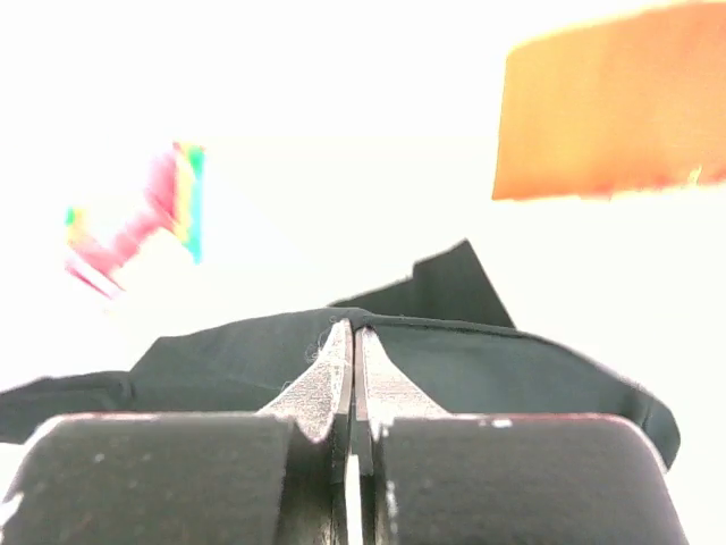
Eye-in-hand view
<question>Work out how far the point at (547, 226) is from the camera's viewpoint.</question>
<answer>Maybe 544mm.</answer>
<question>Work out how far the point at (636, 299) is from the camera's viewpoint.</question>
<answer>Maybe 478mm.</answer>
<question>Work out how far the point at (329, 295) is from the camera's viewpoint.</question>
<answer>Maybe 660mm.</answer>
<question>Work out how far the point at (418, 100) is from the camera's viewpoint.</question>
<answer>Maybe 667mm.</answer>
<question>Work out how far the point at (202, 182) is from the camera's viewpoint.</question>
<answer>Maybe 817mm.</answer>
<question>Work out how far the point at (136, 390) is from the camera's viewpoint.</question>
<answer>Maybe 493mm.</answer>
